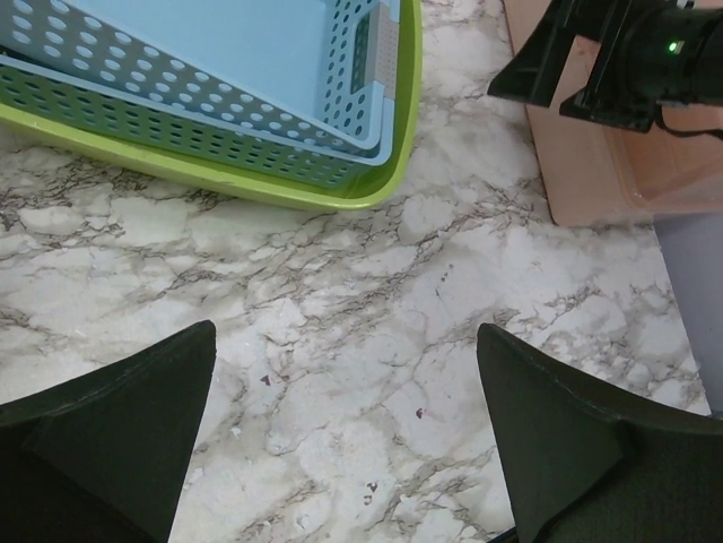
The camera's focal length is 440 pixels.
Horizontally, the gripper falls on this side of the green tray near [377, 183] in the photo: left
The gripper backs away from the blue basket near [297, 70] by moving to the right.
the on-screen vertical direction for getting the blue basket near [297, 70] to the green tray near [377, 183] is down
